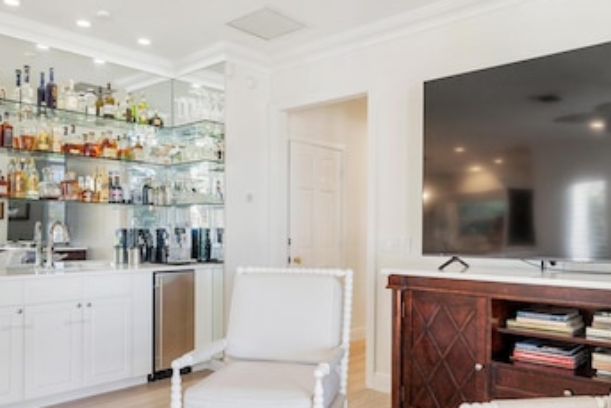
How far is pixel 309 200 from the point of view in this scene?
16.6 ft

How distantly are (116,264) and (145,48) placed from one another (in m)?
1.77

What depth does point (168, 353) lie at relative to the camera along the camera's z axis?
4156mm

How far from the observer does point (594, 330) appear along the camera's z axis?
245 cm

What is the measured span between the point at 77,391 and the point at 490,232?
2.90m

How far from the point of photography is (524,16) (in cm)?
324

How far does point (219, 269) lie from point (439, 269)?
2032 millimetres

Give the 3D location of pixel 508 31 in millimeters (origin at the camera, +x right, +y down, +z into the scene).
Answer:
(1242, -1051, 3309)

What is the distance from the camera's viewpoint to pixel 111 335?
12.5ft

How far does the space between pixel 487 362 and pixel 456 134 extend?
131cm

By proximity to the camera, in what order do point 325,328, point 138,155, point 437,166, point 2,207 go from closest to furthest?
point 325,328 → point 437,166 → point 2,207 → point 138,155

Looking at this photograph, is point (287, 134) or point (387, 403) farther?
point (287, 134)

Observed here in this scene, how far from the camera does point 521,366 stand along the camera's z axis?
2568 millimetres

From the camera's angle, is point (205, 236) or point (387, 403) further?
point (205, 236)

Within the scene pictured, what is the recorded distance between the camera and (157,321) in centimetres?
412

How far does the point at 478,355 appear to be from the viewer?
2691 mm

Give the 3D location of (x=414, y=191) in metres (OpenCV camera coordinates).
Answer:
(0.75, -0.08, 3.71)

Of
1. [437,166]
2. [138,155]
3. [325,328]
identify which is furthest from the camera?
[138,155]

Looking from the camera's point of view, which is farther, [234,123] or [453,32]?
[234,123]

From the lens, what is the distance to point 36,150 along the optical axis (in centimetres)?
402

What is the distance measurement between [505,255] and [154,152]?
10.2 ft

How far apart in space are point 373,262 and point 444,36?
1.63m

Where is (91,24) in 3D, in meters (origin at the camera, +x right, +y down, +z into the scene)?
(-1.53, -1.28, 3.91)
